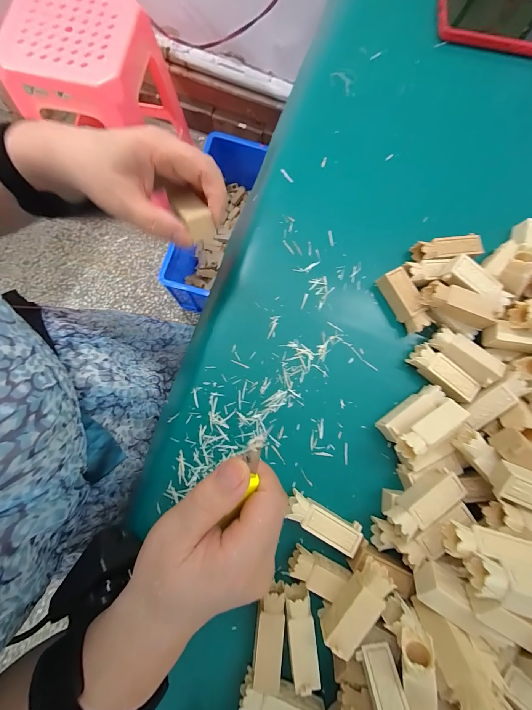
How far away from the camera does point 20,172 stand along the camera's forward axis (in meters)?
0.22

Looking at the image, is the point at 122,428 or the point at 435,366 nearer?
the point at 435,366

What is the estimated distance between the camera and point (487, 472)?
225mm

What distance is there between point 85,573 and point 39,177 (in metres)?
0.29

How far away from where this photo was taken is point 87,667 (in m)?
0.16

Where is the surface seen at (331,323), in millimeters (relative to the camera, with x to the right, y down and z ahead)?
(62, -30, 282)

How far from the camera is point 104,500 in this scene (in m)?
0.29

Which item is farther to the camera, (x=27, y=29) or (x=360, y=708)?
(x=27, y=29)

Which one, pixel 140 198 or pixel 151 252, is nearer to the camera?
pixel 140 198

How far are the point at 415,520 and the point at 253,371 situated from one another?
17.1cm

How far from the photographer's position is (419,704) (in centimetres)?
19.6

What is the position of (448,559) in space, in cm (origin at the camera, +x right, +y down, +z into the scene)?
(13.9, 15.6, 22.5)

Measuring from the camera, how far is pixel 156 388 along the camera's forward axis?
374 millimetres

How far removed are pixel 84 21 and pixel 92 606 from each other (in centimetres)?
112.3

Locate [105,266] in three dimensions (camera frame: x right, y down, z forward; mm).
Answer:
(-578, -318, 1065)

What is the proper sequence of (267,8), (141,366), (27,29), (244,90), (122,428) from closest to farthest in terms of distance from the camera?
(122,428) → (141,366) → (27,29) → (267,8) → (244,90)

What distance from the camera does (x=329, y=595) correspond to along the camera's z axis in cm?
22.4

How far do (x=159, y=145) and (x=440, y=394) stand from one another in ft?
0.95

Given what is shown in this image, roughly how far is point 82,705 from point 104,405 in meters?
0.21

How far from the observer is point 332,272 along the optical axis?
29.1 centimetres

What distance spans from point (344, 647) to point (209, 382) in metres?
0.21

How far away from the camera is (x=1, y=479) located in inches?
6.42

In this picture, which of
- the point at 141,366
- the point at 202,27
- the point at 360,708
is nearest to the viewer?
the point at 360,708
